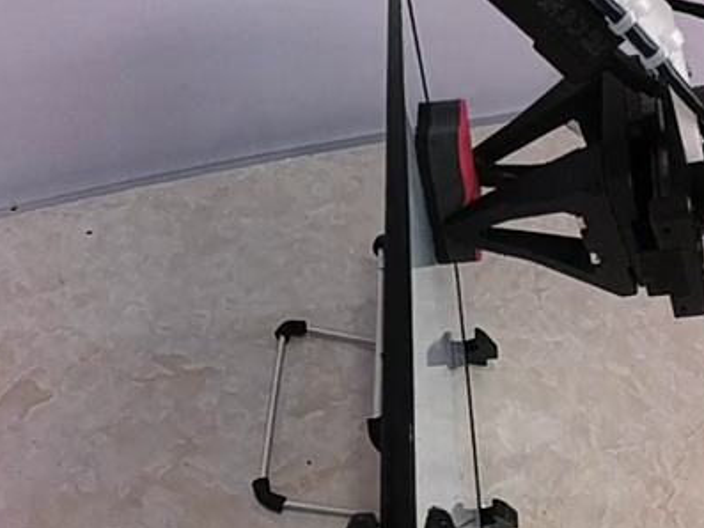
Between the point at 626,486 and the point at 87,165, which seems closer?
the point at 626,486

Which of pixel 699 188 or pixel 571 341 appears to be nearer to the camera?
pixel 699 188

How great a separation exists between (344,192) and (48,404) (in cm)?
35.9

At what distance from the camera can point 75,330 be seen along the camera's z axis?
17.32 inches

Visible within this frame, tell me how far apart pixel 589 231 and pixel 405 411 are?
0.408ft

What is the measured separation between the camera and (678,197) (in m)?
0.174

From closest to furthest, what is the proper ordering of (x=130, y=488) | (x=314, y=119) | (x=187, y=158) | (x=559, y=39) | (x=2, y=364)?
(x=559, y=39) → (x=130, y=488) → (x=2, y=364) → (x=187, y=158) → (x=314, y=119)

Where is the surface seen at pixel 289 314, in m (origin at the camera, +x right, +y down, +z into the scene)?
(-0.050, 0.041, 0.502)

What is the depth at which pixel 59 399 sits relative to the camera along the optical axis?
39.7cm

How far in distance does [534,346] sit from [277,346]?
0.737 ft

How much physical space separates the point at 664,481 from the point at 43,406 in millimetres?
473

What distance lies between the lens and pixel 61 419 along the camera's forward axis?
38.7cm

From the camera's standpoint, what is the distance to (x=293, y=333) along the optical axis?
1.594ft

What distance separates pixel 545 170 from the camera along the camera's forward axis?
215mm

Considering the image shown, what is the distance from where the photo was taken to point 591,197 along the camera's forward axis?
0.644 ft

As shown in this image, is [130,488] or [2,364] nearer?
[130,488]

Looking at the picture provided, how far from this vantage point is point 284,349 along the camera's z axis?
0.474 m

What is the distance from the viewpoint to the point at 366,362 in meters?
0.485

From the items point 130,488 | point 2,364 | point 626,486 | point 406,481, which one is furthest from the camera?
point 626,486

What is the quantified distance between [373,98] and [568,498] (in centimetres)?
48.9

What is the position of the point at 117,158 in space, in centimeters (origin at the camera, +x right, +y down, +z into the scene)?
(-22.9, -10.0, 57.7)

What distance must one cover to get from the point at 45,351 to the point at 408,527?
15.80 inches

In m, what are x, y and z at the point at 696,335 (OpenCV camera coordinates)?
(0.359, 0.080, 0.588)
